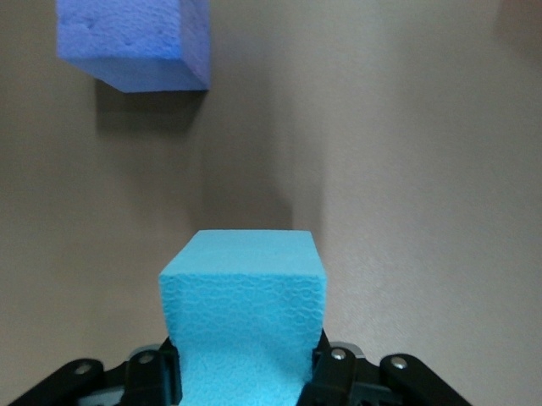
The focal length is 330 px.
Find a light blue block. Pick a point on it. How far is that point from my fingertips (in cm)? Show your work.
Where the fingertips would meet: pixel (251, 323), depth ≈ 16.4 cm
Light blue block: pixel (243, 291), depth ≈ 11.1 cm
Forward = object depth - fingertip depth = 11.1 - 16.4 = -5.3 cm
Right of the fingertips ≈ 0.1 cm
Down from the fingertips ≈ -3.0 cm
Total distance = √(forward² + right² + down²) = √((-5.3)² + 0.1² + (-3.0)²) = 6.1 cm
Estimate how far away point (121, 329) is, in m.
0.229
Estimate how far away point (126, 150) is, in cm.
21.8
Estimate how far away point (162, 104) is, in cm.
21.2
